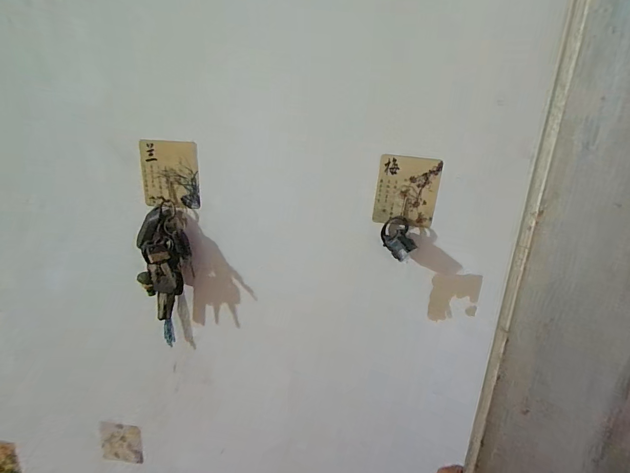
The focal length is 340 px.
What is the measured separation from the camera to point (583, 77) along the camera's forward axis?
220 mm

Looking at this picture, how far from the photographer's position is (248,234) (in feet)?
1.570

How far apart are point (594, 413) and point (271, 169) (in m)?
0.416

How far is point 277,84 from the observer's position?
0.443 m

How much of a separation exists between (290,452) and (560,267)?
486 millimetres

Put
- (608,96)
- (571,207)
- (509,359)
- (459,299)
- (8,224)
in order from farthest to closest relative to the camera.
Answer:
(8,224), (459,299), (509,359), (571,207), (608,96)

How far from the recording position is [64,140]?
0.471 meters

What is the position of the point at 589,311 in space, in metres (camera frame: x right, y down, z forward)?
(0.196, 0.053, 0.246)

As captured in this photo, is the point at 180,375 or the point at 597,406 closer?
the point at 597,406

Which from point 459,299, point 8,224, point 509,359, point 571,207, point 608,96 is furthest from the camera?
point 8,224

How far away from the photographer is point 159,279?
42.1cm

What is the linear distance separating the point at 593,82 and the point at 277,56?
0.327 meters

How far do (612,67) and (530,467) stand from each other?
1.012 feet

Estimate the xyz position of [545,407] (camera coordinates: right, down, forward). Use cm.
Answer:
(18.3, 13.6, 27.4)

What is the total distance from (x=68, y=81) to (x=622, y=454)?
890 millimetres

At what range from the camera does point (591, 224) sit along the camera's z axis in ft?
0.771

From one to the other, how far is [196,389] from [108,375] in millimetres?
331

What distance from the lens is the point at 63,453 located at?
0.674 meters

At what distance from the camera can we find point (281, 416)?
1.792ft

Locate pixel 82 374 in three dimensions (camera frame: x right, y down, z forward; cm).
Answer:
(-47.2, 28.0, 70.0)

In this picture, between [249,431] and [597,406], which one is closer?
[597,406]

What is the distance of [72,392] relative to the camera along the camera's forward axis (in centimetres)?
69.8
